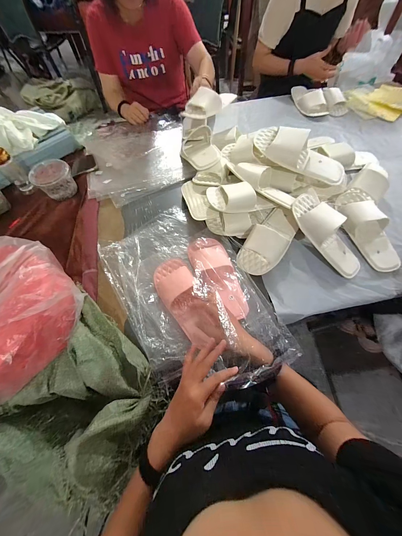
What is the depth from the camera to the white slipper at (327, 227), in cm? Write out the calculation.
Edges: (296, 197), (360, 269)
Physical size across the view: about 24.3 cm
Apparent size = sqrt((360 - 296)^2 + (269 - 197)^2) = 96 px
Focal length: about 200 px
Distance from the camera = focal length * physical size / apparent size = 200 * 24.3 / 96 = 50.6 cm
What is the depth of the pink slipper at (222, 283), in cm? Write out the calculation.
Edges: (198, 238), (243, 318)
Physical size across the view: about 21.3 cm
Apparent size = sqrt((243 - 198)^2 + (318 - 238)^2) = 92 px
Distance from the camera = focal length * physical size / apparent size = 200 * 21.3 / 92 = 46.3 cm
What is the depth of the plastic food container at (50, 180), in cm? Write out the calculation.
Edges: (29, 180), (74, 180)
Physical size across the view: about 14.5 cm
Apparent size = 74 - 29 = 45 px
Distance from the camera = focal length * physical size / apparent size = 200 * 14.5 / 45 = 64.4 cm
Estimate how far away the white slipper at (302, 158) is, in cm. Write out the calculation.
Edges: (254, 136), (344, 172)
Physical size across the view: about 27.7 cm
Apparent size = sqrt((344 - 254)^2 + (172 - 136)^2) = 97 px
Distance from the camera = focal length * physical size / apparent size = 200 * 27.7 / 97 = 57.1 cm
